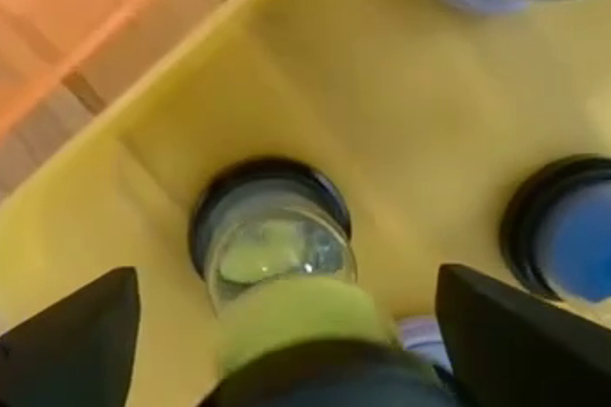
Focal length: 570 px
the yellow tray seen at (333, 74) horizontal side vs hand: right
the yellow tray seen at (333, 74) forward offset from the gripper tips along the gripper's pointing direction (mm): 63
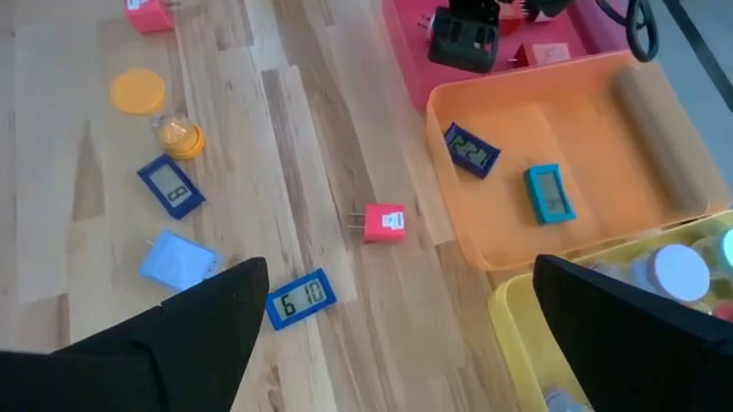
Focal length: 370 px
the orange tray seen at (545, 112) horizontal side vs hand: right
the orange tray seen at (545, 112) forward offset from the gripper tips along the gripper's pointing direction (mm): 352
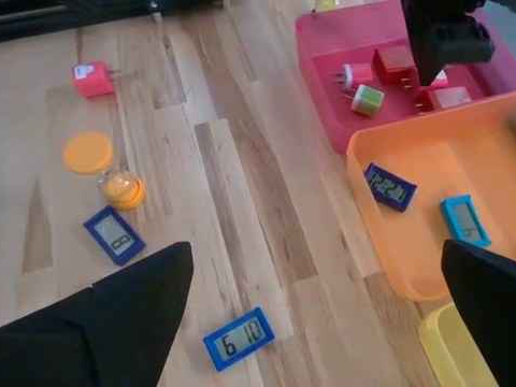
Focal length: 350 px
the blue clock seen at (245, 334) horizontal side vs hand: left
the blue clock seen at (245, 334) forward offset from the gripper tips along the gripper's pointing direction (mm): 175
